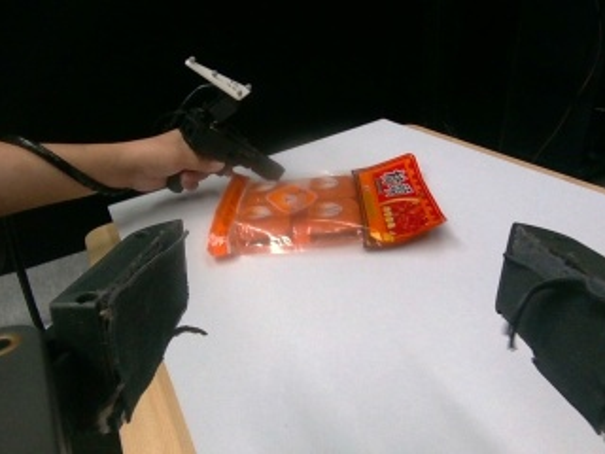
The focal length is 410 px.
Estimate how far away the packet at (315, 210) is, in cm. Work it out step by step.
Actual size ≈ 25.4 cm
Edge pixels: (213, 223), (432, 196)
Size in pixels = sqrt((432 - 213)^2 + (223 - 196)^2) = 221 px
Depth = focal length * actual size / size in pixels = 410 * 25.4 / 221 = 47.1 cm
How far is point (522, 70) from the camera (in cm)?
137.2
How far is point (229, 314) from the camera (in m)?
0.38
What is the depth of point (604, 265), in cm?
7.4
